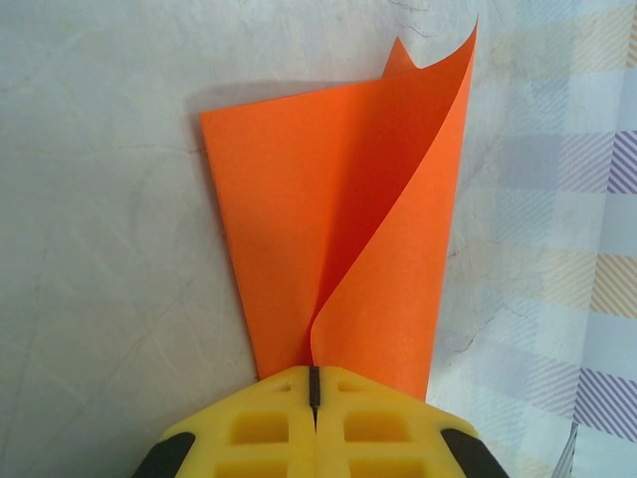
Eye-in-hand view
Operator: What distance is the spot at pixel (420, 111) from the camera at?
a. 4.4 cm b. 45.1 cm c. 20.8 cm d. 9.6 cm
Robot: d
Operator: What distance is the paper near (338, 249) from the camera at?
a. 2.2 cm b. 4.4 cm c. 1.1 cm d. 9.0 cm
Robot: d
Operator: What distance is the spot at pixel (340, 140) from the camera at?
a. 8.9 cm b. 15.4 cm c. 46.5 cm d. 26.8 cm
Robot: a
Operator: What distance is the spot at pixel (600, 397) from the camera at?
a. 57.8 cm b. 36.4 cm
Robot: a
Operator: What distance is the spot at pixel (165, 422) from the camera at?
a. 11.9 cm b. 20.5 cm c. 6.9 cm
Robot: c
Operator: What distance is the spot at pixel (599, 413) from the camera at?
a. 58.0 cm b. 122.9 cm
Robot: a
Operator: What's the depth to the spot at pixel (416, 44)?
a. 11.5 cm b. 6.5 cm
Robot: a
